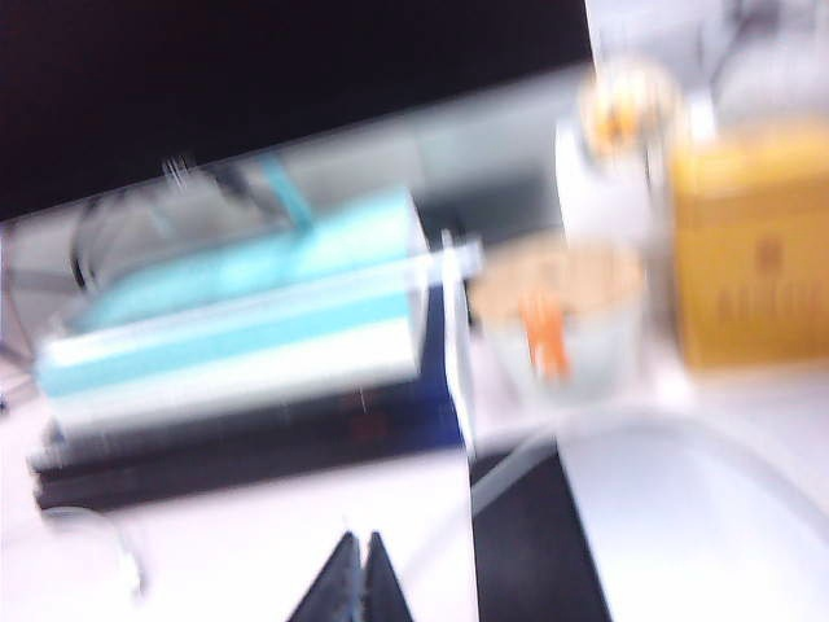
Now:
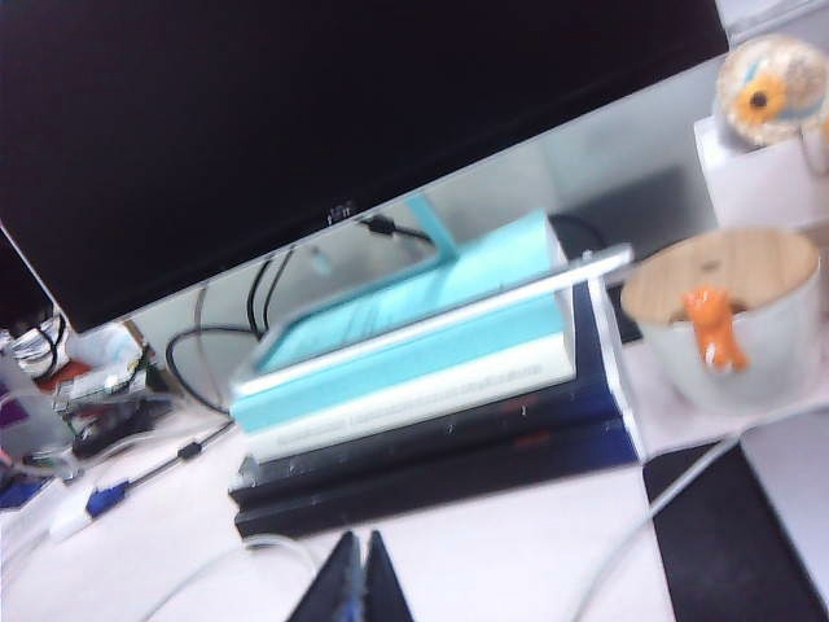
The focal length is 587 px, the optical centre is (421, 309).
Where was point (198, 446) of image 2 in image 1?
[3, 403]
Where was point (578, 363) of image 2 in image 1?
[420, 349]
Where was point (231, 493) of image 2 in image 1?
[30, 462]
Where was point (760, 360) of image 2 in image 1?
[583, 360]
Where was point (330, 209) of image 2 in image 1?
[165, 158]
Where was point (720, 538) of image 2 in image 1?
[528, 525]
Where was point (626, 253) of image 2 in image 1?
[477, 243]
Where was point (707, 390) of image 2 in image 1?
[534, 383]
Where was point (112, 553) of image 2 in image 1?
out of view
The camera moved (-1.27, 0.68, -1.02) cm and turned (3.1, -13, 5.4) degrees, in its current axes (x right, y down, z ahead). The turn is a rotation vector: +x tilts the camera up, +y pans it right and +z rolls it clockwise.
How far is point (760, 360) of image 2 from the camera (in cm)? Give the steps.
Same point in image 1: (583, 360)
Lens distortion: small
Without the rotation = (583, 360) rotated by (-3.1, 13, -5.4) degrees = (746, 375)
Shift in y = 375 - 360 = 15 px
Pixels from centre = 375 - 309 = 66 px
Depth = (focal length · move down - pixels from centre · move ahead) / shift = (587 · 0.68 - 66 · (-1.02)) / 15 = (399.16 - (-67.32)) / 15 = 466.48 / 15 = 31.1 cm
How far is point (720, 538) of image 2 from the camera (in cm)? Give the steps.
Same point in image 1: (528, 525)
Lens distortion: small
Without the rotation = (528, 525) rotated by (-3.1, 13, -5.4) degrees = (703, 561)
Shift in y = 561 - 538 = 23 px
Pixels from centre = 561 - 309 = 252 px
Depth = (focal length · move down - pixels from centre · move ahead) / shift = (587 · 0.68 - 252 · (-1.02)) / 23 = (399.16 - (-257.04)) / 23 = 656.2 / 23 = 28.5 cm
